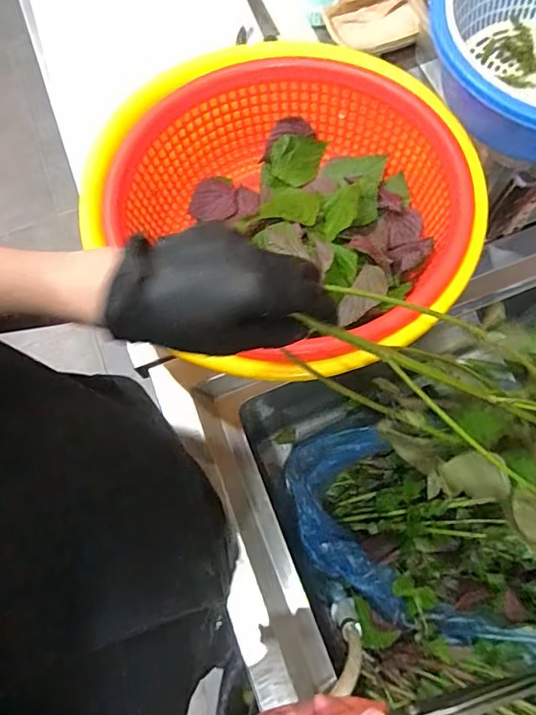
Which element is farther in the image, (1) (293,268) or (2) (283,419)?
(2) (283,419)

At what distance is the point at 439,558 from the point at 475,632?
98mm

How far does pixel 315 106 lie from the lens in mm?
642

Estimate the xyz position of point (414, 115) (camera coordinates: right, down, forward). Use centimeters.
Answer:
(17.0, -28.1, 56.5)

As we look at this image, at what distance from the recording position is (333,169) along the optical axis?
675 mm

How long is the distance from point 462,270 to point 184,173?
37.9cm

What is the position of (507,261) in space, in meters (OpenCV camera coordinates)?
(0.321, -0.131, 0.664)

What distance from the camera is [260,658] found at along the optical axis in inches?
20.78

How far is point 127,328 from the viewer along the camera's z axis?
30.1cm

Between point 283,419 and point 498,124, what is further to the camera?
point 283,419

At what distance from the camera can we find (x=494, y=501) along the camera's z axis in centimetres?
72.7

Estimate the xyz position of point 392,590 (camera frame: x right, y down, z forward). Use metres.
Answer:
(0.171, 0.311, 0.710)

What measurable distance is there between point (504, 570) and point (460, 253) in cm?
49.6

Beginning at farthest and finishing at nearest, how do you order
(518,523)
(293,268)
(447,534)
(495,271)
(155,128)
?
1. (447,534)
2. (495,271)
3. (155,128)
4. (518,523)
5. (293,268)

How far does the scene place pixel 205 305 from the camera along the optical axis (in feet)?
0.975

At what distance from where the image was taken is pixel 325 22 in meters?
0.768

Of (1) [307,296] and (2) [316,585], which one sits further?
(2) [316,585]

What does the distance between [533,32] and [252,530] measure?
0.694 meters

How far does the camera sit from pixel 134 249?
0.294 metres

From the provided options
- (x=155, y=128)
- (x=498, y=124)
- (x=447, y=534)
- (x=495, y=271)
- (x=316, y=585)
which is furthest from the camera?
(x=316, y=585)

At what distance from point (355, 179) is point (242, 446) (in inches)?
14.21

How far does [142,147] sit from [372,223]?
0.939 ft

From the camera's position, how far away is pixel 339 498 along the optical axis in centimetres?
81.7
